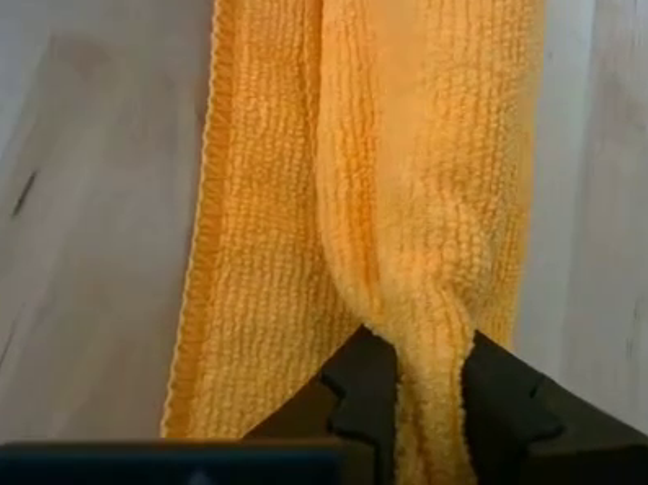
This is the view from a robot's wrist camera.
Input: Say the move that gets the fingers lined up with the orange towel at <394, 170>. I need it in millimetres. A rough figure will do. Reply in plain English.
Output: The offset is 5 millimetres left and 35 millimetres up.
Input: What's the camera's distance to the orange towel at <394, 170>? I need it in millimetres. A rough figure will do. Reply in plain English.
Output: 92 millimetres or so.
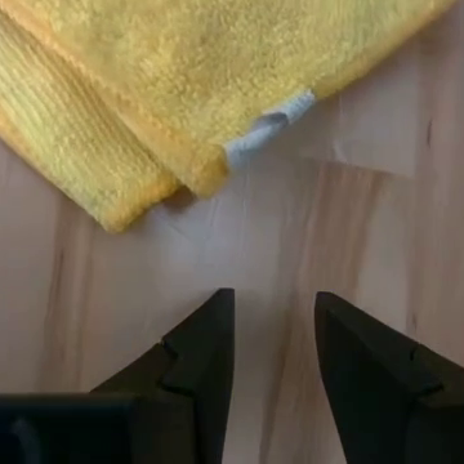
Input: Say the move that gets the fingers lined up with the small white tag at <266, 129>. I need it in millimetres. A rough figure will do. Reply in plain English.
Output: The offset is 3 millimetres left and 45 millimetres up.
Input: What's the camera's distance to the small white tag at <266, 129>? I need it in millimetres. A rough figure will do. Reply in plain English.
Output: 104 millimetres or so.
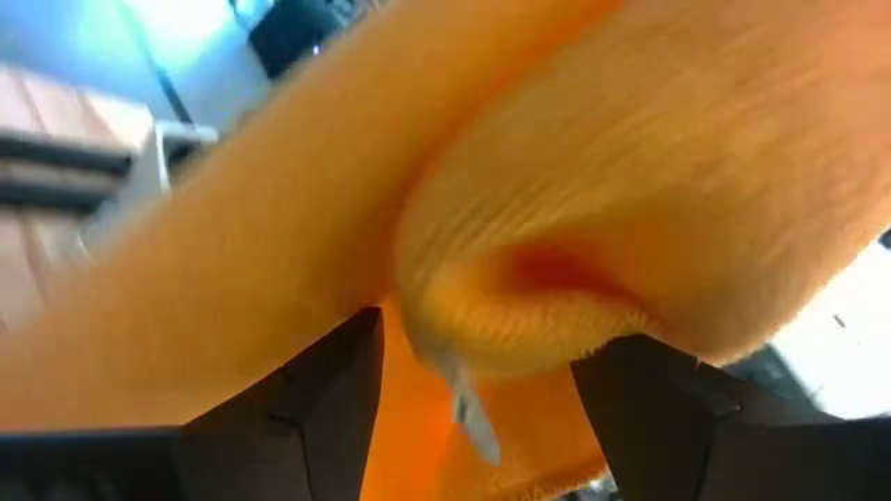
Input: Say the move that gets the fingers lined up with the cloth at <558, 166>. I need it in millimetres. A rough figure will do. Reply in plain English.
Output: The offset is 9 millimetres right and 42 millimetres up.
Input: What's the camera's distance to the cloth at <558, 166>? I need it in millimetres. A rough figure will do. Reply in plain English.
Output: 78 millimetres or so.
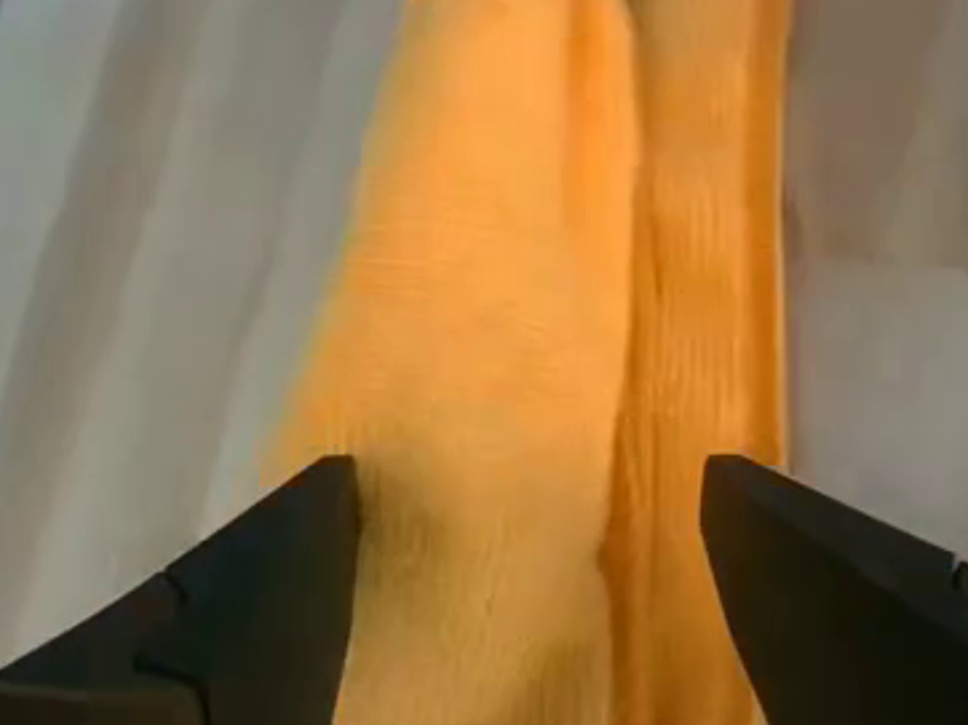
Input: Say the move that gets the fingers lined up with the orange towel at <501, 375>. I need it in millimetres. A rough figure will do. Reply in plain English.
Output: The offset is 6 millimetres left and 9 millimetres up.
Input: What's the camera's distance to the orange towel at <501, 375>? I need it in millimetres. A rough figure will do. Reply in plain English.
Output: 122 millimetres or so.
